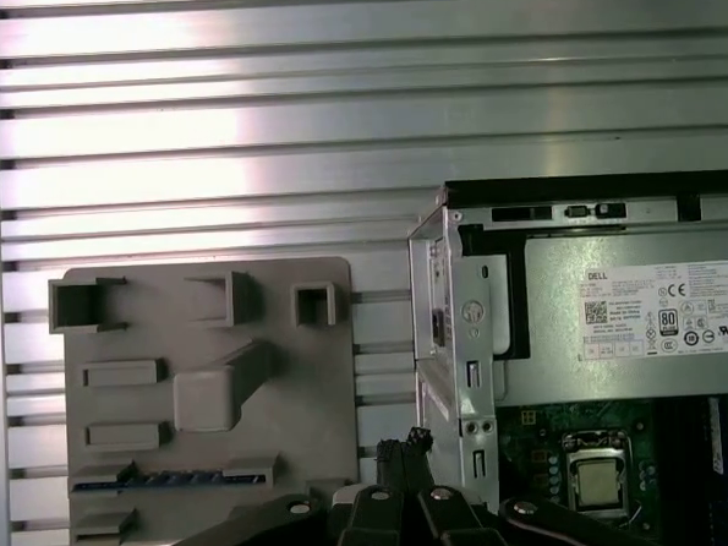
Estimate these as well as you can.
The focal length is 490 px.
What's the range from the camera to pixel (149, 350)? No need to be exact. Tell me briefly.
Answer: 37 cm or so.
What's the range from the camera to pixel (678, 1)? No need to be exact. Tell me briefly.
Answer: 39 cm or so.
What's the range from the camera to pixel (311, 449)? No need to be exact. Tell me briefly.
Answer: 37 cm or so.
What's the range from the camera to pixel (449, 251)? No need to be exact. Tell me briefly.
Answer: 21 cm or so.
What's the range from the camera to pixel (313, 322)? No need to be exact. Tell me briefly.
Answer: 36 cm or so.
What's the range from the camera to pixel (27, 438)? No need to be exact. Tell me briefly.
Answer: 37 cm or so.
